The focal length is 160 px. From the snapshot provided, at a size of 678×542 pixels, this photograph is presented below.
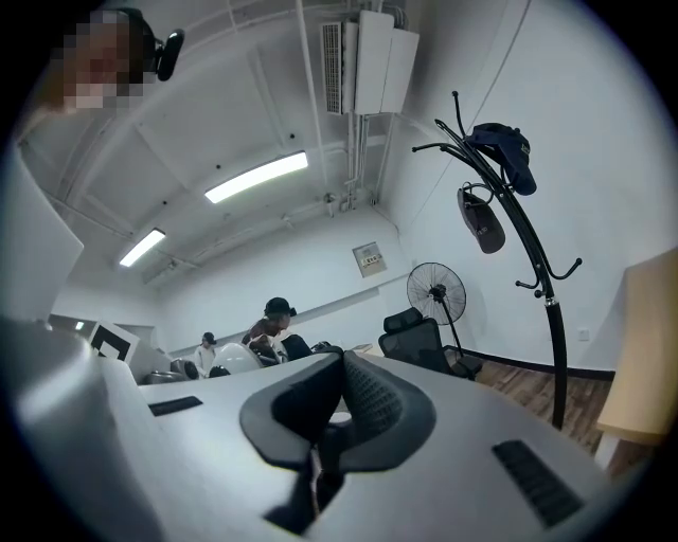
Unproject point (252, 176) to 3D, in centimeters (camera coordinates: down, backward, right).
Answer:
(-109.9, -151.8, -100.6)

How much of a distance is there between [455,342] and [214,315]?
437.5 cm

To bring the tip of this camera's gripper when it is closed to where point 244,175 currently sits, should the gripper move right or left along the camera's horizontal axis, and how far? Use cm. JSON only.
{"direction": "left", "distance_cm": 107.6}

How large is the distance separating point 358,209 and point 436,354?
2.761 metres

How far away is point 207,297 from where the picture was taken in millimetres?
2767

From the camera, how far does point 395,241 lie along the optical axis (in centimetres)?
287.3

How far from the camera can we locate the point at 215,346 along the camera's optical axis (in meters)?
2.570

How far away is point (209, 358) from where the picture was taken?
2.198 meters

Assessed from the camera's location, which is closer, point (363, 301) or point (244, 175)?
point (244, 175)

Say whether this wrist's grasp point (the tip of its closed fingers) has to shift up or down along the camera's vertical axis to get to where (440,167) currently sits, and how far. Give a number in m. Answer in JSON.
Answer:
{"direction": "up", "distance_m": 1.200}

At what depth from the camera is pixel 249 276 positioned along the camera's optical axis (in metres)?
2.826

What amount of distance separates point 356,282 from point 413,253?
1116 millimetres

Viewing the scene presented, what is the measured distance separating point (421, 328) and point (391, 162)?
2376 mm

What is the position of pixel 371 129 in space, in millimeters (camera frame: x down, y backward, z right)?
(-1997, -1771, 411)

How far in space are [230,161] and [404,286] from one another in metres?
3.325

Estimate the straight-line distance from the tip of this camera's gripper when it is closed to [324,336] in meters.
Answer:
2.742

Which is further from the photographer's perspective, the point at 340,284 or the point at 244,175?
the point at 340,284

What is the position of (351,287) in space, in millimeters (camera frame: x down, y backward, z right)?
(244, -2738, 163)

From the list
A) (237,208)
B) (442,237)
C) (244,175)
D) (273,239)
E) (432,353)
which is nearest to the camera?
(432,353)

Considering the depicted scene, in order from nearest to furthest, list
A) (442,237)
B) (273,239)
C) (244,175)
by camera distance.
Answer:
(244,175), (442,237), (273,239)

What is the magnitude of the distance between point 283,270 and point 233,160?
192.9 cm

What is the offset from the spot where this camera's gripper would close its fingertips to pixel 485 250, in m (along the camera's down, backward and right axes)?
(-0.147, -0.414, 0.592)

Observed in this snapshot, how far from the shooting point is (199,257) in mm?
2707

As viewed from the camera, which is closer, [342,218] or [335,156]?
[335,156]

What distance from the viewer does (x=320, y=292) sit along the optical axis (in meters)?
2.736

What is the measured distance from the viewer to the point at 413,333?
131.3 cm

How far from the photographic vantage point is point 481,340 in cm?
158.5
